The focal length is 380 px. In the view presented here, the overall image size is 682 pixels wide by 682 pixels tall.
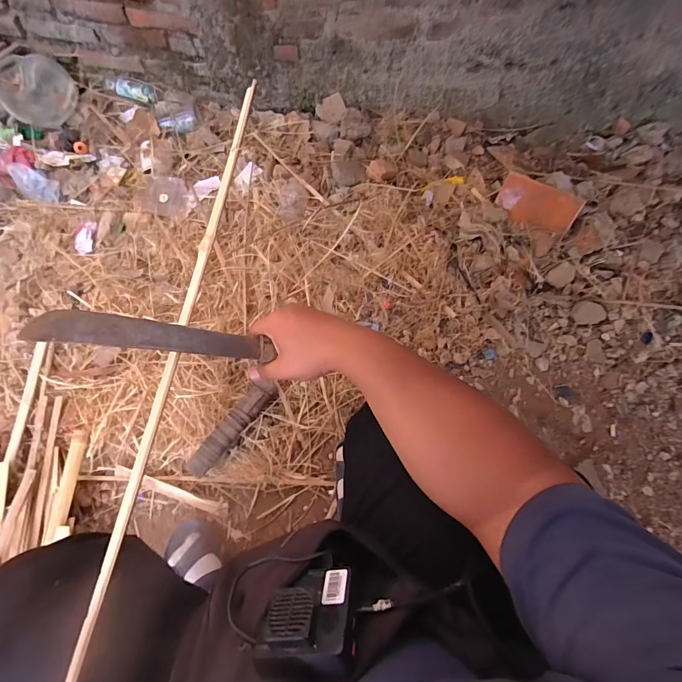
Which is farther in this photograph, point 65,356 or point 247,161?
point 247,161

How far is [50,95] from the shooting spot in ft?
3.86

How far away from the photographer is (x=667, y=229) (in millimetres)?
1062

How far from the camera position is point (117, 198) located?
105.5 cm

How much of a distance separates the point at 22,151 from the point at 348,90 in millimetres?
964

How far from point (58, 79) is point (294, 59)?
73.1 cm

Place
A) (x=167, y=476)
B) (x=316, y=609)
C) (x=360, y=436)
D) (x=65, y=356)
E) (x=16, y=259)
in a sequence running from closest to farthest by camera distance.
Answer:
1. (x=316, y=609)
2. (x=360, y=436)
3. (x=167, y=476)
4. (x=65, y=356)
5. (x=16, y=259)

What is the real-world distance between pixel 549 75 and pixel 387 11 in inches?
19.37

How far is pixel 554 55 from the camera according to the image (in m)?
1.05

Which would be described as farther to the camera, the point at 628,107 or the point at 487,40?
the point at 628,107

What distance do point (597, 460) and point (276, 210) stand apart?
3.140 ft

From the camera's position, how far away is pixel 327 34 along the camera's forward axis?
1.04 metres

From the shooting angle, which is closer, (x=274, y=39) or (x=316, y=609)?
(x=316, y=609)

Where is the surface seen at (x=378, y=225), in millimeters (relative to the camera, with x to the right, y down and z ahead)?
(96, -295, 979)

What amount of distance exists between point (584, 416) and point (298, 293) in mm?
710

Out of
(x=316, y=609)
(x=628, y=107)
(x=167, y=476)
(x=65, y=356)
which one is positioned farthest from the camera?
(x=628, y=107)

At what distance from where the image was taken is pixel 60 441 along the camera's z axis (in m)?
0.78

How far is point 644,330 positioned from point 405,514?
91.5cm

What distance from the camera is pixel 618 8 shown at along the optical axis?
95.1cm

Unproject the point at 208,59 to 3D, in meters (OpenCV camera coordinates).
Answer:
(-0.380, -0.810, 1.096)

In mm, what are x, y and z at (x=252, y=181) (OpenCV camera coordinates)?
(-243, -441, 1053)

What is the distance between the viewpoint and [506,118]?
1.19 meters

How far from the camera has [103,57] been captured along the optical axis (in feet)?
3.84
